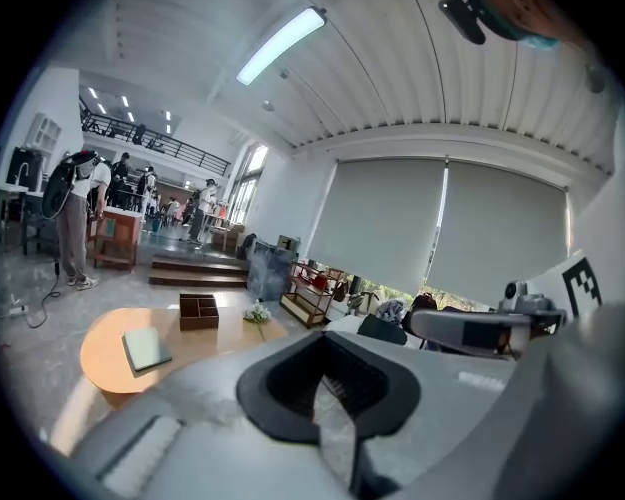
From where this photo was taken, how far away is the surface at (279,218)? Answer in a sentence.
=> Relative to the camera, the surface at (279,218) sits at a depth of 288.7 cm.
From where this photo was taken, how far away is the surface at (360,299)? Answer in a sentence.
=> Relative to the camera, the surface at (360,299) sits at a depth of 164.6 cm.
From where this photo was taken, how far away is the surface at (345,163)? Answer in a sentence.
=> Relative to the camera, the surface at (345,163) sits at a depth of 231.1 cm.
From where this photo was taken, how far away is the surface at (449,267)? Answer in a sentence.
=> Relative to the camera, the surface at (449,267) sits at a depth of 126.6 cm.
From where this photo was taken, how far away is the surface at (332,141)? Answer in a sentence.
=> Relative to the camera, the surface at (332,141) sits at a depth of 221.7 cm.
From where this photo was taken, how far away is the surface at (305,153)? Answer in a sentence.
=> Relative to the camera, the surface at (305,153) sits at a depth of 267.0 cm.
